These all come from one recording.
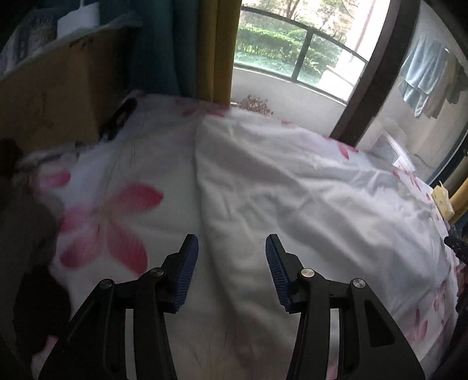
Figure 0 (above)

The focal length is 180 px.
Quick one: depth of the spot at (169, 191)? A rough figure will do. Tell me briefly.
16 cm or so.
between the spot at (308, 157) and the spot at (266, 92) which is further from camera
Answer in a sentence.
It would be the spot at (266, 92).
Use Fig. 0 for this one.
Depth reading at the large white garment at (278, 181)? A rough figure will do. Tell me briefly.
Depth: 20 cm.
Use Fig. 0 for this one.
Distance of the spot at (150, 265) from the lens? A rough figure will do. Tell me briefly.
Roughly 11 cm from the viewpoint.
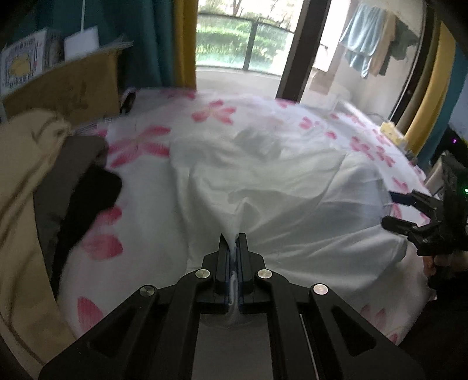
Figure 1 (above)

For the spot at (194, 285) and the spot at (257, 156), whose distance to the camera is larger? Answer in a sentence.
The spot at (257, 156) is further.
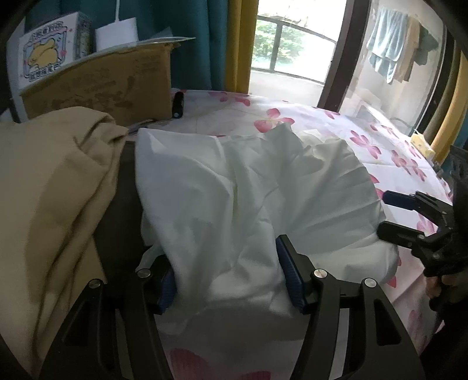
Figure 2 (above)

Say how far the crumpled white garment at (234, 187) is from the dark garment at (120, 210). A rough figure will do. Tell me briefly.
Estimated: 8 cm.
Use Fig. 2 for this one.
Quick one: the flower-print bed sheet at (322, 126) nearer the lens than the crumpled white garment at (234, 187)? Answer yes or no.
No
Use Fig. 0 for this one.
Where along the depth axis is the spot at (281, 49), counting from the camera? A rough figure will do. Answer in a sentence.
I'd estimate 126 cm.
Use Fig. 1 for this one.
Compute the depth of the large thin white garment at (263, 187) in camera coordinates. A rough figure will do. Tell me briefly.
19 cm or so.
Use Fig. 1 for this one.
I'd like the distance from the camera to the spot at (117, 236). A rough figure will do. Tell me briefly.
14 cm, roughly.
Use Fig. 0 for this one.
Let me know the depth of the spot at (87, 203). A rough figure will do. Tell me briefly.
Depth: 12 cm.
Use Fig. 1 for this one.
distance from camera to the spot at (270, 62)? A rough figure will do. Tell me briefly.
Estimated at 165 cm.
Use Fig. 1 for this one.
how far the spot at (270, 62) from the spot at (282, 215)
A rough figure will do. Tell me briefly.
Around 214 cm, point to point.
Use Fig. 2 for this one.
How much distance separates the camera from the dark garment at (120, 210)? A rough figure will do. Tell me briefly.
Maybe 10 cm.
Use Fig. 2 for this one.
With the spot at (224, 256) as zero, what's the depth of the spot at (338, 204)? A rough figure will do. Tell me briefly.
About 4 cm.
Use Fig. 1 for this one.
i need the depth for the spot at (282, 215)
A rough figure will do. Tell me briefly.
Approximately 16 cm.
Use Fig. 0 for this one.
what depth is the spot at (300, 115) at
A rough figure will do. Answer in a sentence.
That's 168 cm.
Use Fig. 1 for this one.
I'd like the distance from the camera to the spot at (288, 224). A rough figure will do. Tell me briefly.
About 15 cm.
